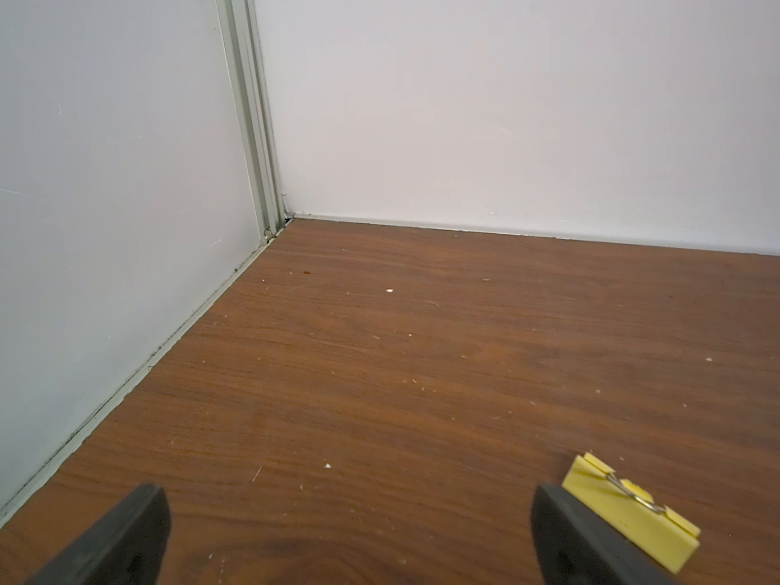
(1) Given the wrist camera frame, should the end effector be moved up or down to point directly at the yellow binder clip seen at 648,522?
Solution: Down, in its own frame.
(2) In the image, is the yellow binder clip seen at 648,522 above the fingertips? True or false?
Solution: False.
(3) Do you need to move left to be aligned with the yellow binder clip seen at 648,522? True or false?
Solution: false
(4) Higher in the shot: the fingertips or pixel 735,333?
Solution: In the shot, pixel 735,333 appears higher than the fingertips.
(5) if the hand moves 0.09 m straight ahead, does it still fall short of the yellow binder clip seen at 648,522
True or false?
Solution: false
